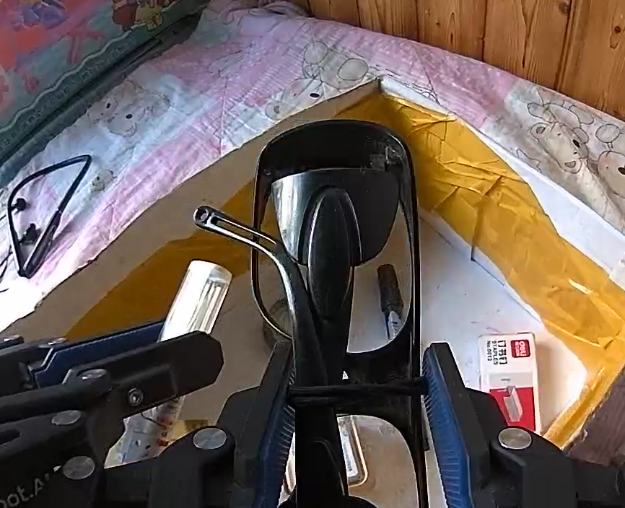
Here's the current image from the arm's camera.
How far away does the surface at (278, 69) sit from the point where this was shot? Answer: I'd estimate 0.511 metres.
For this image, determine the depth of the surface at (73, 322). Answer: The depth is 0.231 metres.
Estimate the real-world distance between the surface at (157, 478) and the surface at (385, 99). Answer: That's roughly 0.261 metres.
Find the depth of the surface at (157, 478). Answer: Looks like 0.067 metres.
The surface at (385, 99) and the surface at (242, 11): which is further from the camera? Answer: The surface at (242, 11) is more distant.
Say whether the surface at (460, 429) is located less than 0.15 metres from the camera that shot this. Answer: Yes
